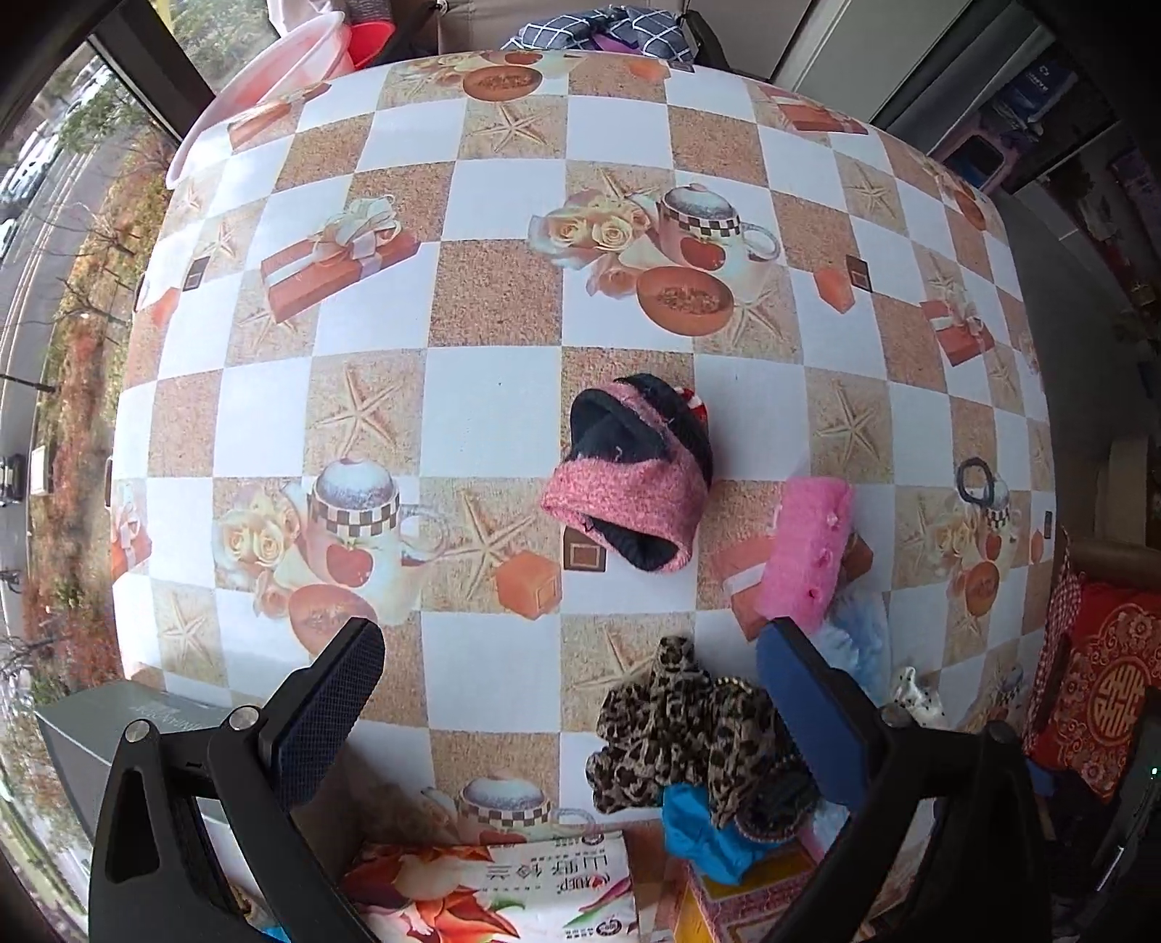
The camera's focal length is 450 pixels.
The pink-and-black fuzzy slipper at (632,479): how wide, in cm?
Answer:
5.8 centimetres
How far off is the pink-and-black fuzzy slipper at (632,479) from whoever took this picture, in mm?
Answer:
156 millimetres
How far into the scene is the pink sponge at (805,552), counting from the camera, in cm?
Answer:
17.6 centimetres
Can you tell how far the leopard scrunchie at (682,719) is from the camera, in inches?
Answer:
6.4 inches
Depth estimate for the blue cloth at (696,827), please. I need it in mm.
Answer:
165 millimetres
